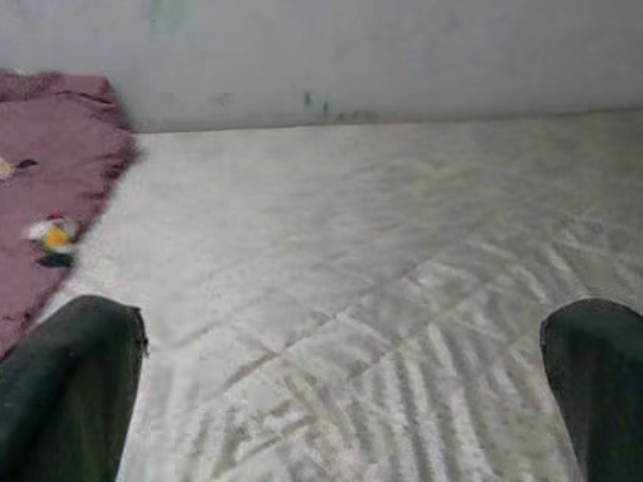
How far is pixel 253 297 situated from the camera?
2.709 ft

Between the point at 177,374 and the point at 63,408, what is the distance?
0.657 m

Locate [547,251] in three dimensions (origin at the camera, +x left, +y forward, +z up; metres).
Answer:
(-0.326, 0.911, -0.017)

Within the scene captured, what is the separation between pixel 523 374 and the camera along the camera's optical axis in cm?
68.4

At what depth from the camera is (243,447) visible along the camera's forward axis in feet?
1.975

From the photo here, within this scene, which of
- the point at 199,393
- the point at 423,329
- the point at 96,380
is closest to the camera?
the point at 96,380

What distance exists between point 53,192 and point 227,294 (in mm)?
426

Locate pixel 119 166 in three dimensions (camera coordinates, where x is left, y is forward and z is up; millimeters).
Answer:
(390, 1183, 141)

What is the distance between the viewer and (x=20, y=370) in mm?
69

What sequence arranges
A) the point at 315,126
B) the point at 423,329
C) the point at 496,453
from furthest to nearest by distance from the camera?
the point at 315,126 > the point at 423,329 > the point at 496,453

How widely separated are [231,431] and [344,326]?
0.208 metres

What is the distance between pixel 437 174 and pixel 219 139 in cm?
47.9

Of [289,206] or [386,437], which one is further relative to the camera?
[289,206]

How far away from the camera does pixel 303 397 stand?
26.04 inches

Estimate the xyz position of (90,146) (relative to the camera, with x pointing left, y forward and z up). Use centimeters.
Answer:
(44.4, 117.8, 17.9)

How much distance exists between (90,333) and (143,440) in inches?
23.03

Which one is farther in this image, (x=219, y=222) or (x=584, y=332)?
(x=219, y=222)

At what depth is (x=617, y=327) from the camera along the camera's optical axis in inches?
3.46

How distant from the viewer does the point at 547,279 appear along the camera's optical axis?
84.8cm

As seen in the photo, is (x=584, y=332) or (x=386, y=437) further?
(x=386, y=437)

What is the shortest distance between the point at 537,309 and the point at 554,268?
0.106 m

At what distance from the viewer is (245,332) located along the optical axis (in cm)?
76.1

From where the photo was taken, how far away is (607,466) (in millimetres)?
87
